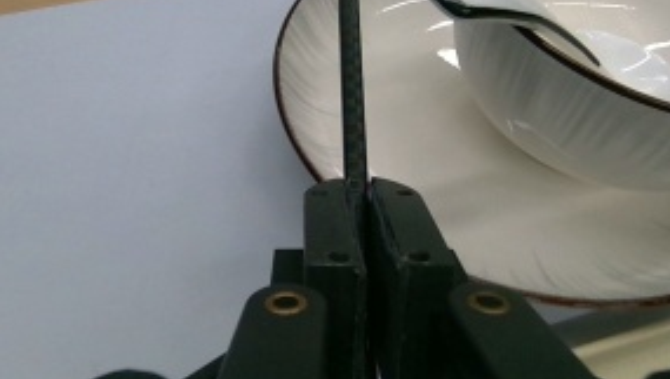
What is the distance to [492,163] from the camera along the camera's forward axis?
0.628 feet

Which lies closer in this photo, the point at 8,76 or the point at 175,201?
the point at 175,201

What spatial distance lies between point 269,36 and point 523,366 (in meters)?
0.208

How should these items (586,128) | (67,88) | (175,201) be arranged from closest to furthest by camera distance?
(586,128)
(175,201)
(67,88)

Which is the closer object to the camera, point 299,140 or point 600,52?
point 299,140

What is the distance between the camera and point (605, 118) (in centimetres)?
13.0

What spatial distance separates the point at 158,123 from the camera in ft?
0.676

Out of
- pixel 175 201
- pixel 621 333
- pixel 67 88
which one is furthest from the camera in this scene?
pixel 67 88

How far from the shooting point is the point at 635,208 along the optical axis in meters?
0.180

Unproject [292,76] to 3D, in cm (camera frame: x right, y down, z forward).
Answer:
(-1.6, -4.1, 18.6)

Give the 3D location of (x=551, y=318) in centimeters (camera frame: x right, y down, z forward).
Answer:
(6.8, 4.1, 16.5)

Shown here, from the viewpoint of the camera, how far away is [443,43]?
224 millimetres

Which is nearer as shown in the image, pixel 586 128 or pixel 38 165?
pixel 586 128

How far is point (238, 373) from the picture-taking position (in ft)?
0.181

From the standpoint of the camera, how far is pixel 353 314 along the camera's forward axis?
2.98 inches

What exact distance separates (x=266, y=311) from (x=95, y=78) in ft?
0.631

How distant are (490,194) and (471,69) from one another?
4.8 cm

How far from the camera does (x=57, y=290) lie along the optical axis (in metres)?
0.164

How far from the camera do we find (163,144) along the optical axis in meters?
0.200

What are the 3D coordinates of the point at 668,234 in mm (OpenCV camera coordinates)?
(108, 15, 171)

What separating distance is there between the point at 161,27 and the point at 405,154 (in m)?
0.136

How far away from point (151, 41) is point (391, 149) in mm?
127

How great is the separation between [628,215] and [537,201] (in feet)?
0.099
